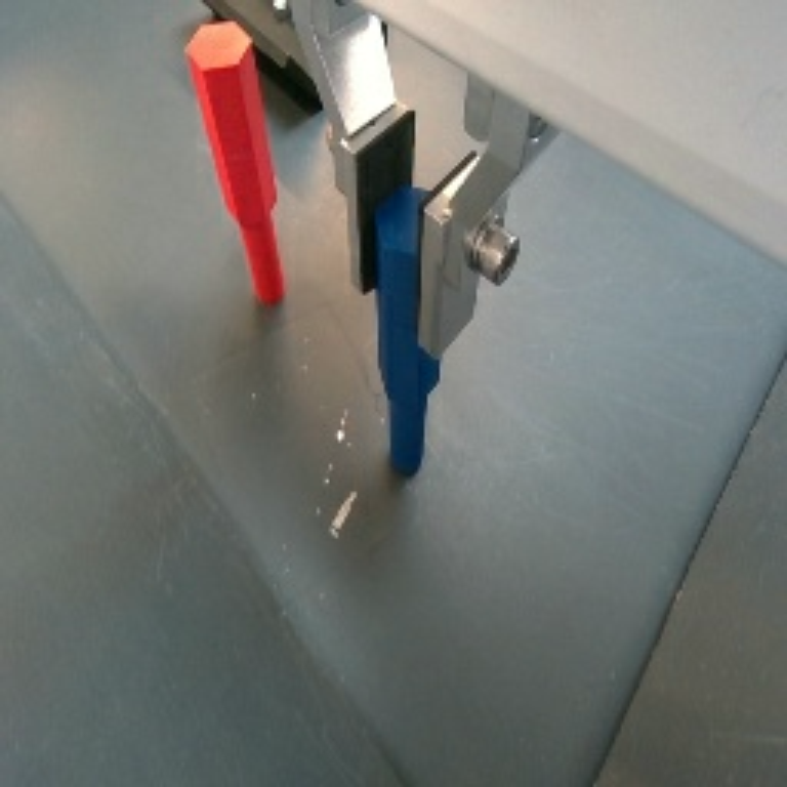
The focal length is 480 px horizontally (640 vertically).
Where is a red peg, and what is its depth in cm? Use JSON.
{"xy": [219, 56], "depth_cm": 16.2}
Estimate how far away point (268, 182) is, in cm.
20.1
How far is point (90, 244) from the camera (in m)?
0.26
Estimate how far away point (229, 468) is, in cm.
21.3
